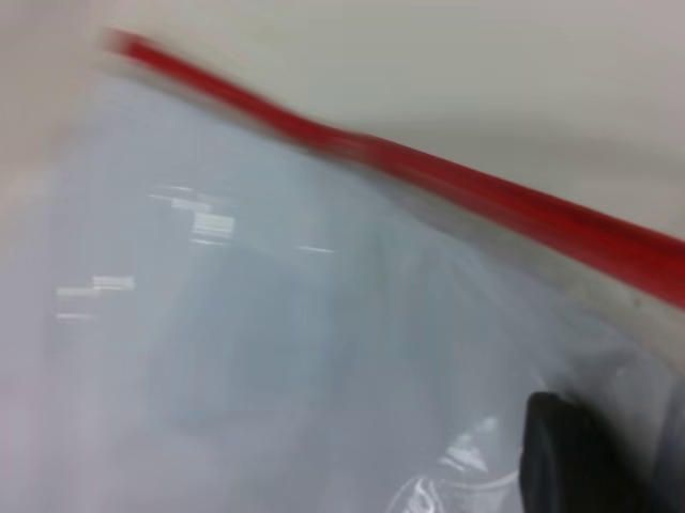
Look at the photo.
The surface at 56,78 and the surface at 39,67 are 0.017 meters apart.
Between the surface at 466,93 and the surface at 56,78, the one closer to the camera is the surface at 466,93.
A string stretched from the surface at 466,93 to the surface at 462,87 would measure 0.003 meters.
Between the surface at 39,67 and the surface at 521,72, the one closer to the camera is the surface at 521,72.
